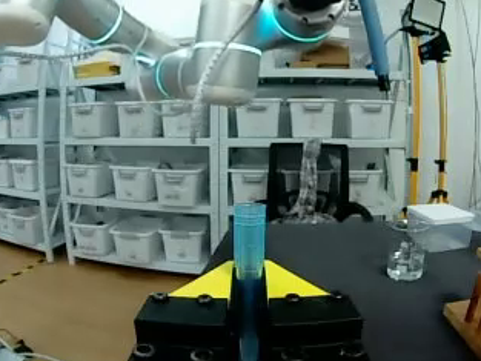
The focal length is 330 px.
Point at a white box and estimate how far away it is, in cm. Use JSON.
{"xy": [311, 111], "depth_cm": 187.6}
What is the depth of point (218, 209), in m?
1.943
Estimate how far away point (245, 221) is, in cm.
10.8
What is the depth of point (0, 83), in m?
2.205
